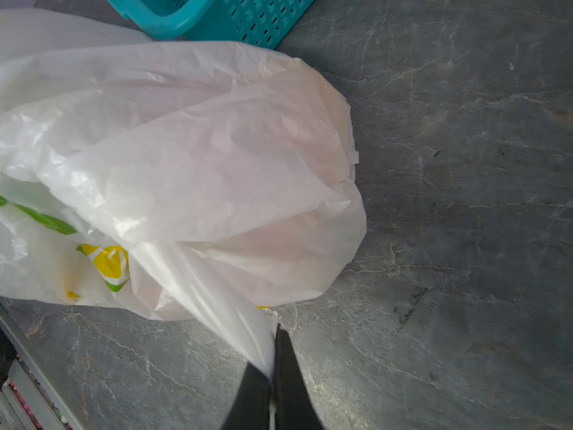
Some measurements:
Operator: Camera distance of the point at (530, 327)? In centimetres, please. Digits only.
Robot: 16.0
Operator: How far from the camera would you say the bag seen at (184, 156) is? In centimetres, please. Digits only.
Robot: 7.2
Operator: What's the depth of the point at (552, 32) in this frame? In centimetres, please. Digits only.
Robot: 17.6
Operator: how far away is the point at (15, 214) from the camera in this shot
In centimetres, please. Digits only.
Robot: 8.7
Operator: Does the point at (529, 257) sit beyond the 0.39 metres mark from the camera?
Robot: no
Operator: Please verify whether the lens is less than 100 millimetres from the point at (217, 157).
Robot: yes
